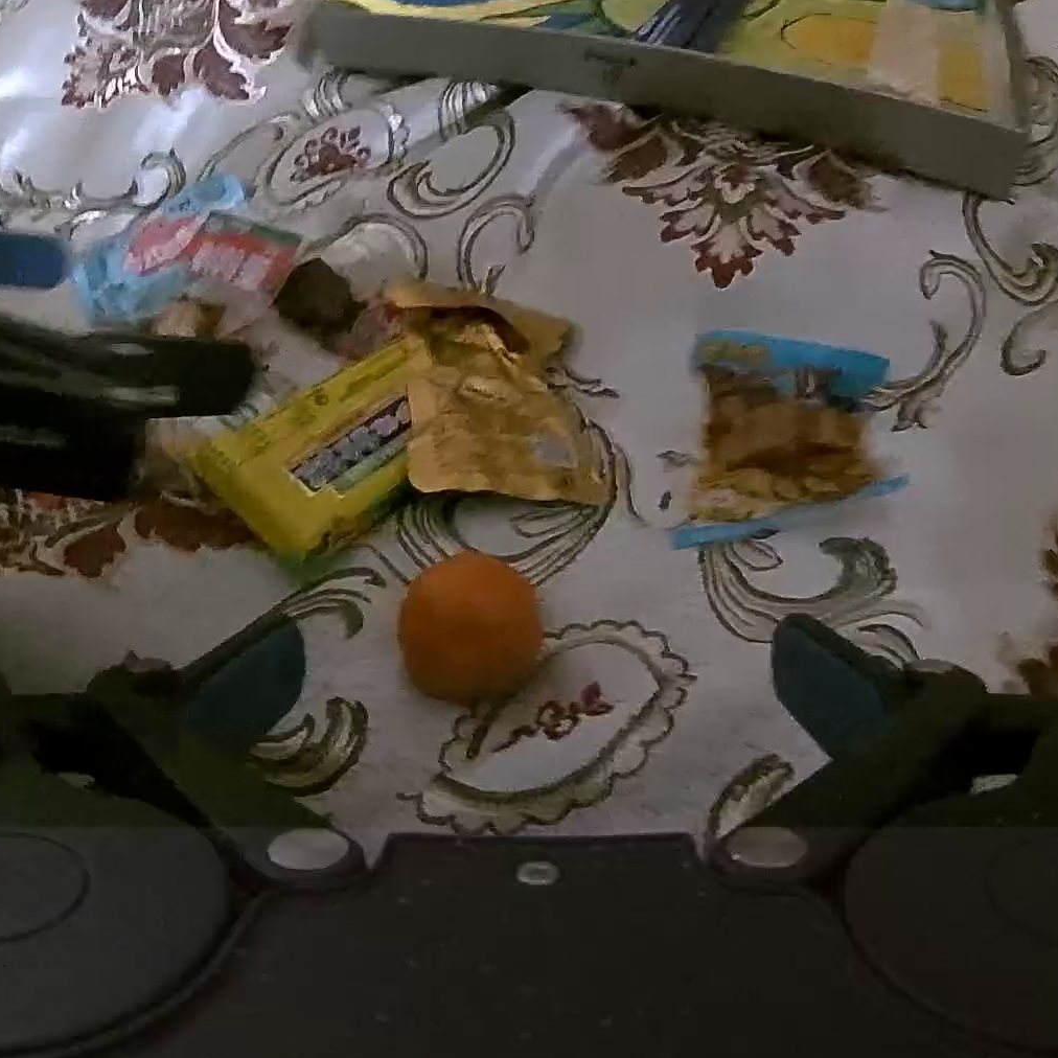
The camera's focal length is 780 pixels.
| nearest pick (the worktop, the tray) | worktop |
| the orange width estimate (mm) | 37 |
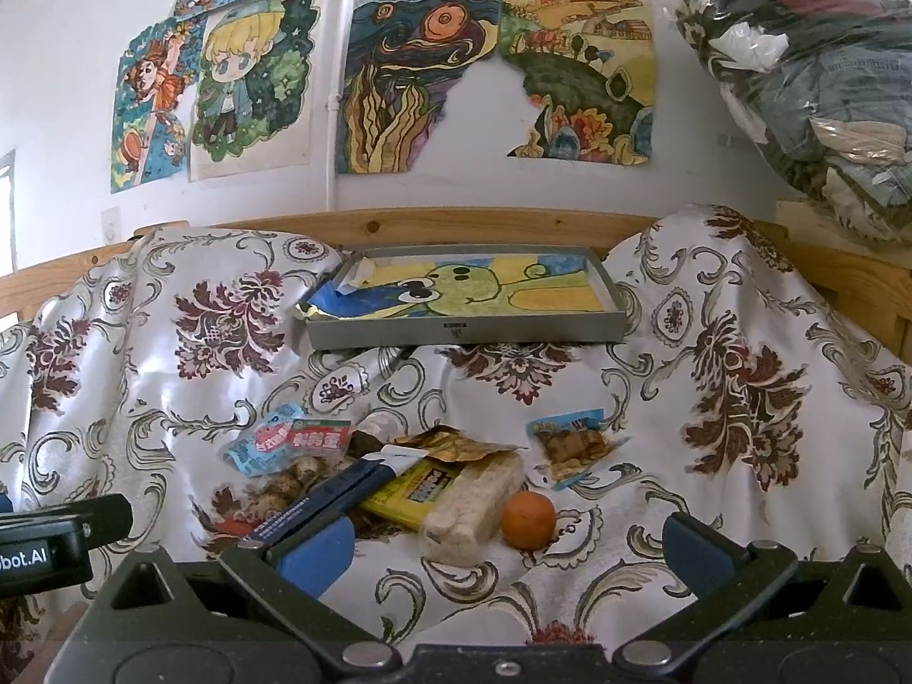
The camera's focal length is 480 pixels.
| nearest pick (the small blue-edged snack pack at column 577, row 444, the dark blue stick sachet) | dark blue stick sachet |
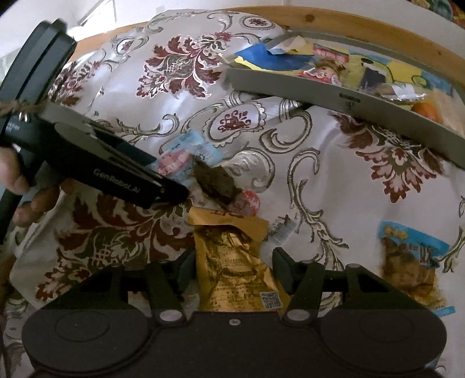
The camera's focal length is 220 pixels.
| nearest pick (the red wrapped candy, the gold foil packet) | gold foil packet |
